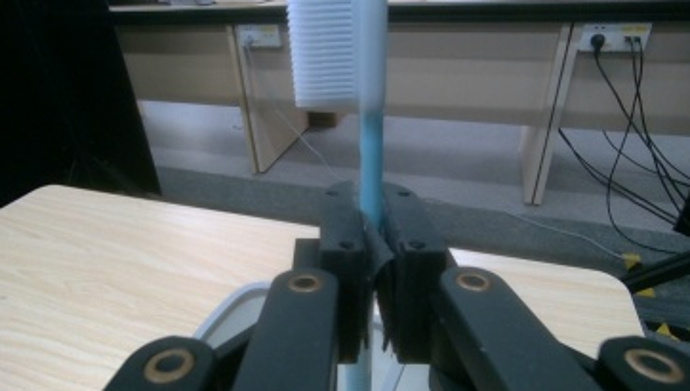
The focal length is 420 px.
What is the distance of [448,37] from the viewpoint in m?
1.431

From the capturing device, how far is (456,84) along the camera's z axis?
4.957 feet

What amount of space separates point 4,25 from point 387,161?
152.7cm

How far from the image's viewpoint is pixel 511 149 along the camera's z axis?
204.9 centimetres

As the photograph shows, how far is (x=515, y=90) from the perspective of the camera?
1452 mm

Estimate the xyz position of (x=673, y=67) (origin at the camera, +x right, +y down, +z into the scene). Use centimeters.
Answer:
(96.7, -37.7, 125.1)

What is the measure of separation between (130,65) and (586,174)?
2.116m

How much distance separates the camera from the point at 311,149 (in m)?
2.153

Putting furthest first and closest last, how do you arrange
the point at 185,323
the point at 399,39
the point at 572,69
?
the point at 399,39 → the point at 572,69 → the point at 185,323

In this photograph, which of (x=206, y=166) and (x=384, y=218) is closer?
(x=384, y=218)

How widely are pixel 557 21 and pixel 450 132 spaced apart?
106.7 cm

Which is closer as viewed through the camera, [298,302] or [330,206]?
[298,302]

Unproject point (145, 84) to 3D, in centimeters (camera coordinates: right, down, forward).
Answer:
(-95.3, -52.9, 192.0)

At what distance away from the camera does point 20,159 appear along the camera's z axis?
4.216 ft

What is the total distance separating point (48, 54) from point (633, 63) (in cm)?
181.8

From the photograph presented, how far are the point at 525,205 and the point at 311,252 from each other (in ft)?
5.705

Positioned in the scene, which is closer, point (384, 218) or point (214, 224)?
point (384, 218)

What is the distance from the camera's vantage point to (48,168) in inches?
54.63

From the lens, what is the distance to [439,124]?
91.85 inches

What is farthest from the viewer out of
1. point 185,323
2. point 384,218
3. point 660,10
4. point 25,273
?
point 660,10

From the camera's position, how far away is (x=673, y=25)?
1.201 meters

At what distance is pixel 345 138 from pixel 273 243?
1.806m

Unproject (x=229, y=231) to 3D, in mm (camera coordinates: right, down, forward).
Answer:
(-143, 45, 509)
